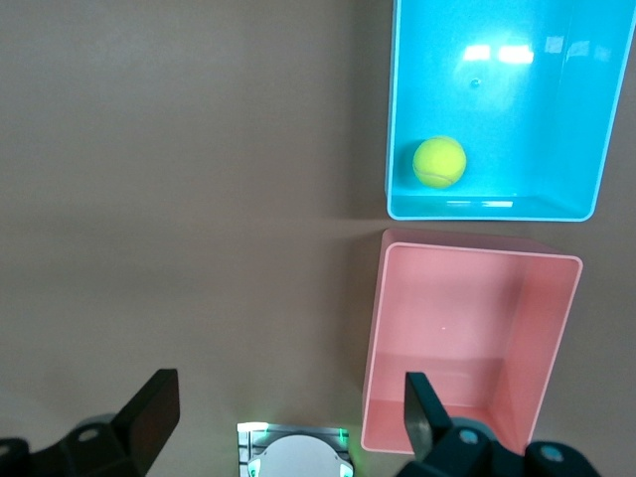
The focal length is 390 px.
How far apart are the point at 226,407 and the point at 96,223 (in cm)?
36.5

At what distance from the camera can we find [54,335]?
2.028 ft

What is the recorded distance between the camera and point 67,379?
641 millimetres

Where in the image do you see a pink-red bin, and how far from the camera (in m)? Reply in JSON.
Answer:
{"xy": [467, 327], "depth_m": 0.593}

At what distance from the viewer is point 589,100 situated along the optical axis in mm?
433

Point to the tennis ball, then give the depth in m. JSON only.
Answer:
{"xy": [438, 163], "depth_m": 0.435}

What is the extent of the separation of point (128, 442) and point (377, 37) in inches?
19.52

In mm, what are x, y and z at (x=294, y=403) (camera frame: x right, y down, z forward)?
(-44, 277, 648)

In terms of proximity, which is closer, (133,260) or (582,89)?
(582,89)

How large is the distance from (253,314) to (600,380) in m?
0.563

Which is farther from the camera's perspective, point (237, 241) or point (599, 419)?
point (599, 419)

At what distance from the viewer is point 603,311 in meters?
0.576

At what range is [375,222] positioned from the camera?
1.805 feet

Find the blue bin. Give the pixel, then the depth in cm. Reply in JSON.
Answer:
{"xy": [517, 119], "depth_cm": 50.1}

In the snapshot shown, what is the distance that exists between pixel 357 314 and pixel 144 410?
0.492 meters

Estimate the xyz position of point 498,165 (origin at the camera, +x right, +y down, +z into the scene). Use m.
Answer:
(0.242, -0.101, 0.520)

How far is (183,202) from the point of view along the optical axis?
1.799ft

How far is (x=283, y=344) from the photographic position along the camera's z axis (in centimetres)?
61.6

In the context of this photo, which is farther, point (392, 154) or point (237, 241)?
point (237, 241)

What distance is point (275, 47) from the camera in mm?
481
